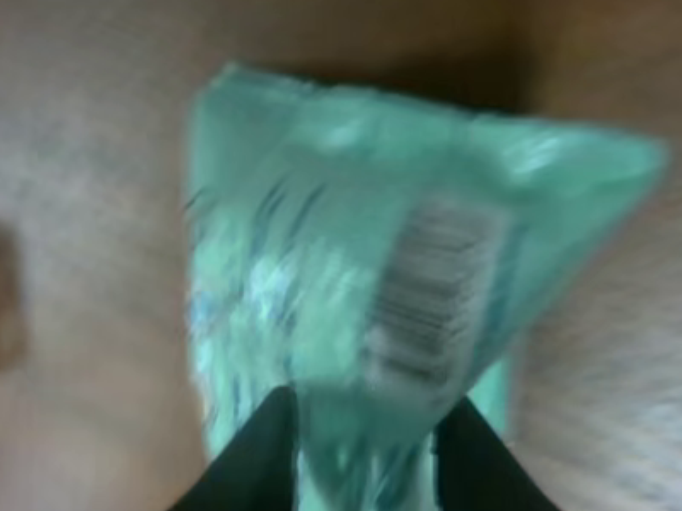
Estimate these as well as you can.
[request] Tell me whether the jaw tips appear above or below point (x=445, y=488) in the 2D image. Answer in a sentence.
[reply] The jaw tips appear above point (x=445, y=488) in the 2D image.
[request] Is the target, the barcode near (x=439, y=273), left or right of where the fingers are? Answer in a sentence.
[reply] The barcode near (x=439, y=273) lies to the gripper's right.
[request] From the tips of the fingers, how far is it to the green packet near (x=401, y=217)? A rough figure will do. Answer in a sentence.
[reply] The straight-line distance between the gripper tips and the green packet near (x=401, y=217) is 4 centimetres.
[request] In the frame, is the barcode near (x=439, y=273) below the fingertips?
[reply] No.
